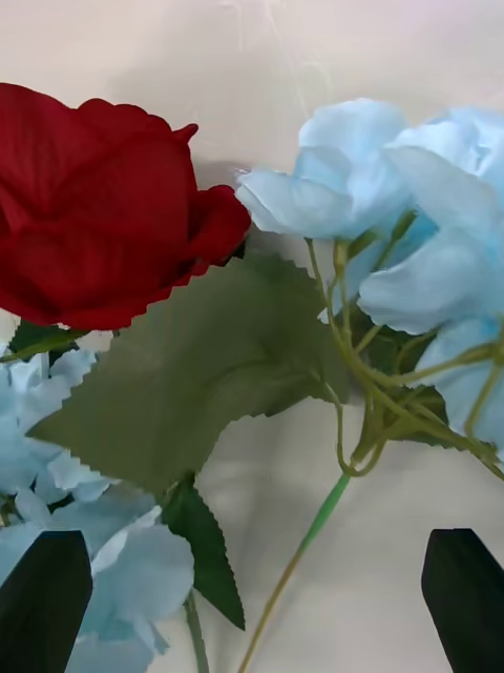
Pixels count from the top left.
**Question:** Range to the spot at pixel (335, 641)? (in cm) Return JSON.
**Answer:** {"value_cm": 19.7}

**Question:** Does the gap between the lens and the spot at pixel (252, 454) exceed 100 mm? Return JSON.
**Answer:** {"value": true}

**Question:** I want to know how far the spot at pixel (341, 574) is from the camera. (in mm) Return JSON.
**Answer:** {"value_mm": 187}

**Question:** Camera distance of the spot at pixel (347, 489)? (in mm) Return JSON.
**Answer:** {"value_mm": 177}

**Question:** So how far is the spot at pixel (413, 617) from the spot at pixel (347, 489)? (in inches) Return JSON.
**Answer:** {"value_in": 2.6}

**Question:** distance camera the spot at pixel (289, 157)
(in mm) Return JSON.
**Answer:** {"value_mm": 155}

